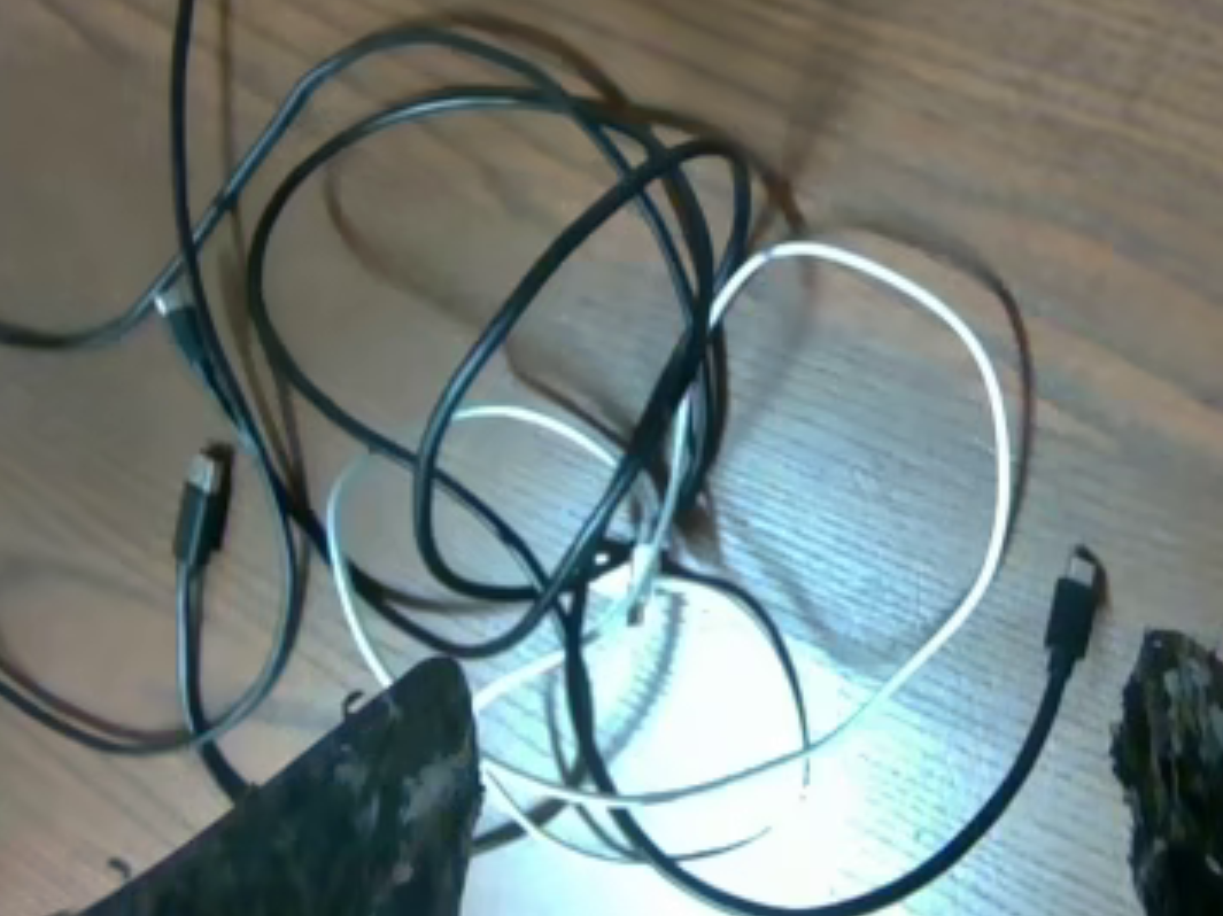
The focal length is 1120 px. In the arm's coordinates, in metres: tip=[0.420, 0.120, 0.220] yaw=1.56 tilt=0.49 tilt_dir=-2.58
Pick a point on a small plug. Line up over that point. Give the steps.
Small plug: pixel (1076, 600)
Where the gripper would land: (1000, 462)
Offset right in the picture ≈ 0.021 m
Offset up in the picture ≈ -0.038 m
Picture right, in the arm's axes = (cos(yaw), sin(yaw)) = (cos(1.56), sin(1.56)) = (0.011, 1.000)
Picture up, in the arm's axes = (-sin(yaw), cos(yaw)) = (-1.000, 0.011)
Move = offset right × picture right + offset up × picture up = 0.021 × (0.011, 1.000) + (-0.038) × (-1.000, 0.011) = (0.038, 0.021) m
Goal = tip + move = (0.420, 0.120) + (0.038, 0.021) = (0.458, 0.141) m
Distance to move = √(0.038² + 0.021²) = 0.043 m
Lined up already (within 0.02 m)? 0.043 ≥ 0.02, so no
